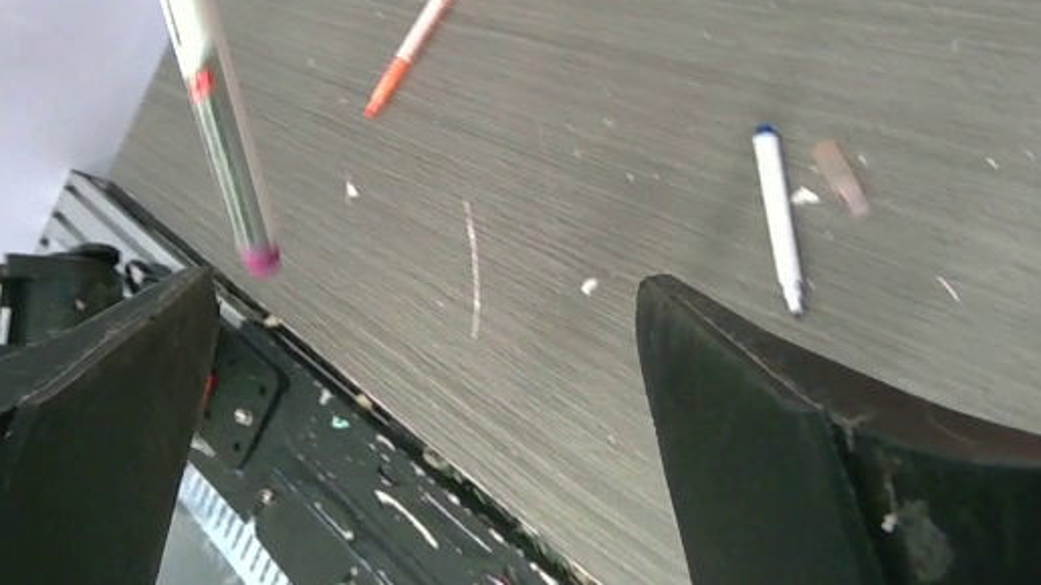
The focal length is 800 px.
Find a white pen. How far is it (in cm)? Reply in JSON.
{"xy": [765, 140], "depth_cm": 34.6}
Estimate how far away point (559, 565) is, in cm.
36.2
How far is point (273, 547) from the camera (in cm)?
47.0
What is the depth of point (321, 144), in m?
0.55
